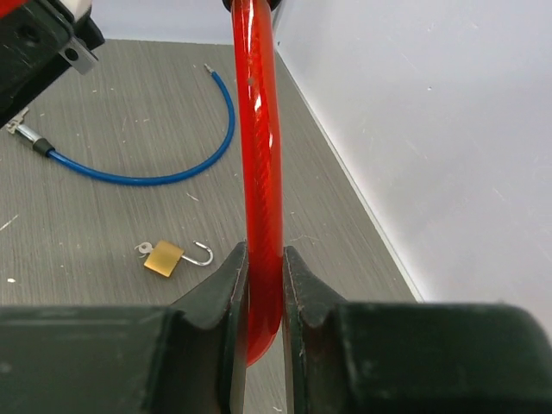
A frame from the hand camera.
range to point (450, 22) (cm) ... 49.3
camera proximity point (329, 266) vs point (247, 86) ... point (247, 86)
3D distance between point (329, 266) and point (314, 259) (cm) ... 3.0
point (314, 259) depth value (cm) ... 58.1
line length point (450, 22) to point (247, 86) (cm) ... 53.5
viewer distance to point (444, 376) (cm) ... 3.0
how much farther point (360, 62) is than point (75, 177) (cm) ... 13.2
